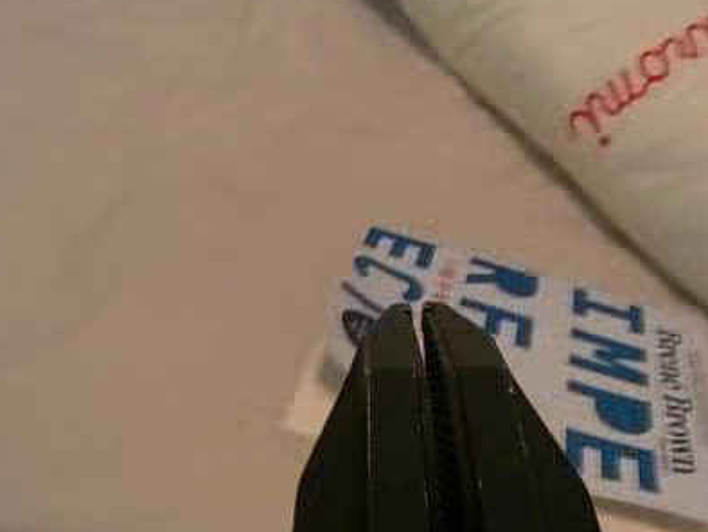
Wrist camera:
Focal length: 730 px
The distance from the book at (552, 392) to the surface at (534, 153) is 19.1 centimeters.
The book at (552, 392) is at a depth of 35.0 centimeters.
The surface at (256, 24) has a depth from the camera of 53.8 centimeters.
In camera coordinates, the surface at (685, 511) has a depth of 31.5 centimeters.
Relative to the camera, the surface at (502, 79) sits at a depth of 46.8 centimeters.
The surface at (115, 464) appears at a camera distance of 33.6 centimeters.
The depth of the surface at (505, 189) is 46.1 centimeters.
